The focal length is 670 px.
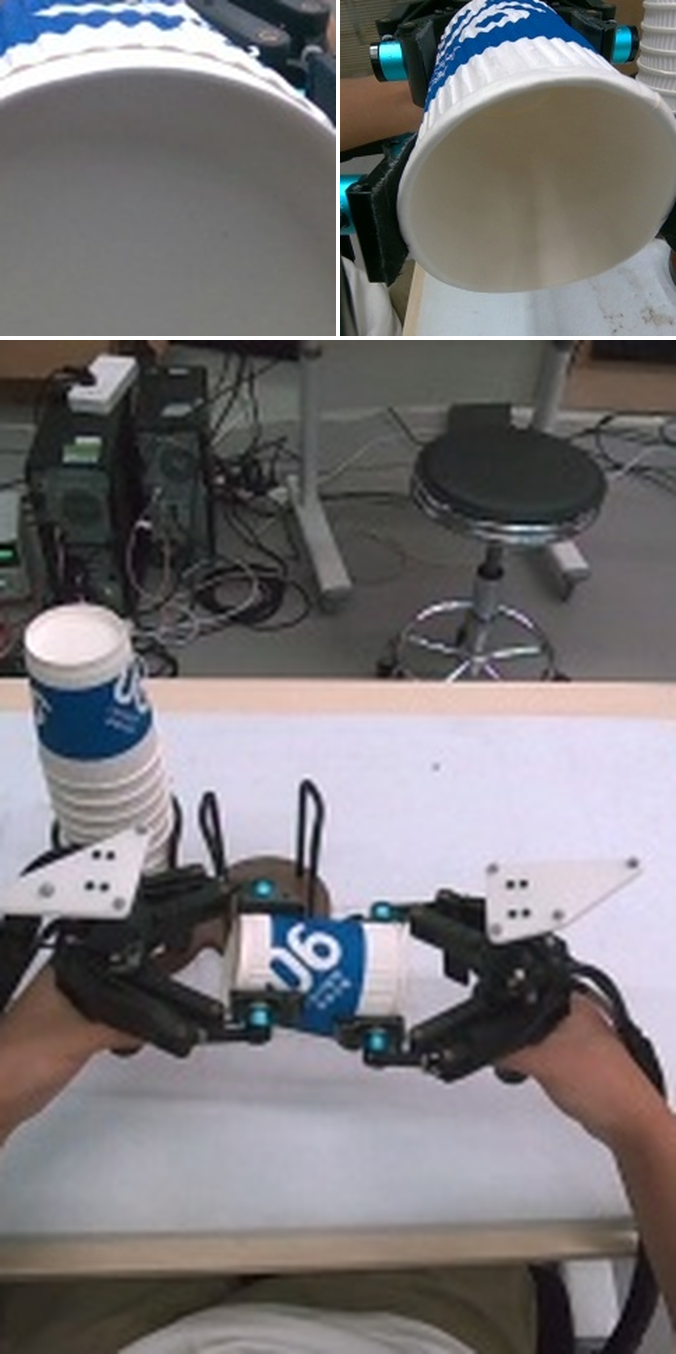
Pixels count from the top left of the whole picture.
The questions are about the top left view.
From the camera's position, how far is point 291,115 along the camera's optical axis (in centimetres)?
6.8

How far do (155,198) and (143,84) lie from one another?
1.2 centimetres

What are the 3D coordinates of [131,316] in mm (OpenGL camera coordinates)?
(-4, -16, -73)

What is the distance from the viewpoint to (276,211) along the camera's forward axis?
73 mm

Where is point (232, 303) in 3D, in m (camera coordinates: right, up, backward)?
(0.006, -0.014, -0.075)

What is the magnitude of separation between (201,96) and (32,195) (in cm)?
2.0

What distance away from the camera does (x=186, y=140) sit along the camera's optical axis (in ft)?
0.22

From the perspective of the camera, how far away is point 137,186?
0.228 feet

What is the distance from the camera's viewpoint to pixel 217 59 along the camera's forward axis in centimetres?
6.8

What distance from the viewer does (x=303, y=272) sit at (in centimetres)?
7.6

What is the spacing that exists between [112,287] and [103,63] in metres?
0.02

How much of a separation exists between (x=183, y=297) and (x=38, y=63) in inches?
1.14

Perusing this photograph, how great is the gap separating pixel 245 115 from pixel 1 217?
2.6cm

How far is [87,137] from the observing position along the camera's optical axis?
0.07 m

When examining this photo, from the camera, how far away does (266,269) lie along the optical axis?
0.07 meters

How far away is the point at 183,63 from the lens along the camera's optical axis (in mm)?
65

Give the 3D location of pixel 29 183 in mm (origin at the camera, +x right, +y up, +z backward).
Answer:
(-14, -2, -67)
